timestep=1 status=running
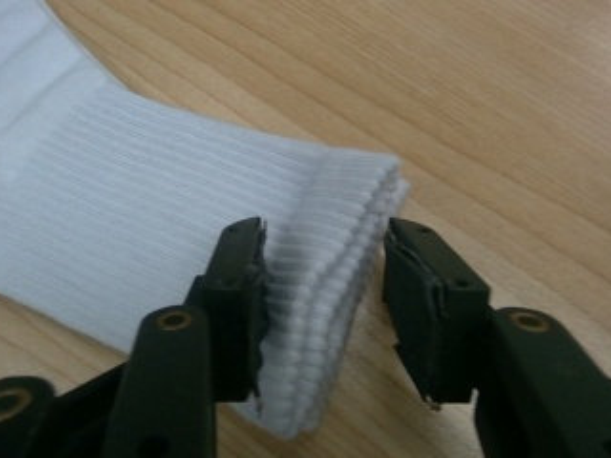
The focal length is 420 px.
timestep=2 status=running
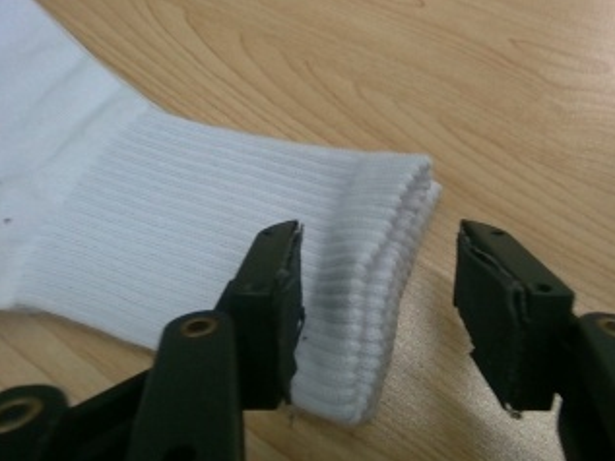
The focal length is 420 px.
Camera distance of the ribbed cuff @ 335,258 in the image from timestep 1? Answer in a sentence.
The camera depth at the ribbed cuff @ 335,258 in the image from timestep 1 is 9.3 cm.
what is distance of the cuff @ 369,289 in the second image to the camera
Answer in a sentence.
Relative to the camera, the cuff @ 369,289 in the second image sits at a depth of 8.9 cm.
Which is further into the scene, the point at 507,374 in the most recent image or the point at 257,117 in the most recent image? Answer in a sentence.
Of the point at 507,374 in the most recent image and the point at 257,117 in the most recent image, the one with the larger depth is the point at 257,117 in the most recent image.
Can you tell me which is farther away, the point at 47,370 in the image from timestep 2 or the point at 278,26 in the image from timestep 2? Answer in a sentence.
Between the point at 47,370 in the image from timestep 2 and the point at 278,26 in the image from timestep 2, the one lying at greater depth is the point at 278,26 in the image from timestep 2.
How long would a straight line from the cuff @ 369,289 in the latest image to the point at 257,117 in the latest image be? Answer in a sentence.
The distance from the cuff @ 369,289 in the latest image to the point at 257,117 in the latest image is 8.9 cm.
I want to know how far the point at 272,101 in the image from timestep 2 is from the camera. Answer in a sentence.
The distance between the lens and the point at 272,101 in the image from timestep 2 is 15.6 cm.
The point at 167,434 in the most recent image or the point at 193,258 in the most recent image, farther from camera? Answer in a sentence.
Between the point at 167,434 in the most recent image and the point at 193,258 in the most recent image, the greater distance from the camera belongs to the point at 193,258 in the most recent image.
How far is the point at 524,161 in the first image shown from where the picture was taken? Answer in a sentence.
The distance from the camera to the point at 524,161 in the first image shown comes out to 12.8 cm.
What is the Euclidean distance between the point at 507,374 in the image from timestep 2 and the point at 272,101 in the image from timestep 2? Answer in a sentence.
The 3D distance between the point at 507,374 in the image from timestep 2 and the point at 272,101 in the image from timestep 2 comes to 12.1 cm.
